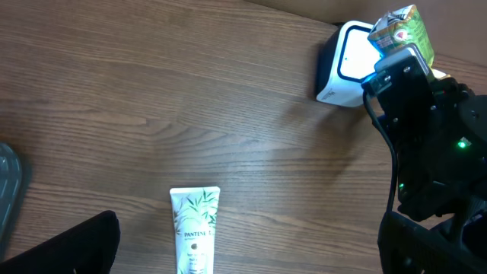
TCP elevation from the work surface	12.4 in
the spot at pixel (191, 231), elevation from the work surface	0.9 in
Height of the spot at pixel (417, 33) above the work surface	7.7 in
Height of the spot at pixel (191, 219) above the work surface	0.7 in
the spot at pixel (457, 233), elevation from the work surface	8.9 in
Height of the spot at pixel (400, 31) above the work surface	7.6 in
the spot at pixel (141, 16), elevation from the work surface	0.0 in
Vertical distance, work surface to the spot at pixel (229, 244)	0.0 in
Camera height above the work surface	16.2 in
